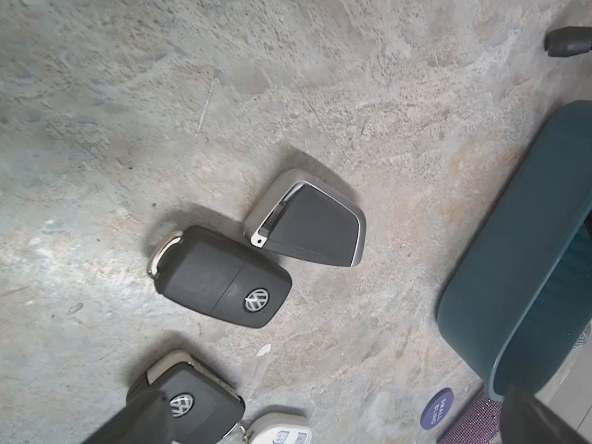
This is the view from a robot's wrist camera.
* **tool-frame up/down offset to the small white remote:** 14 cm down.
* **the small white remote approach depth from the jaw tips:** 8 cm.
* **the black car key at <207, 271> axial distance ahead of gripper:** 6 cm.
* **the small white remote horizontal offset from tool tip:** 4 cm to the left.
* **L/R of the black car key at <207, 271> w.r.t. gripper:** Left.
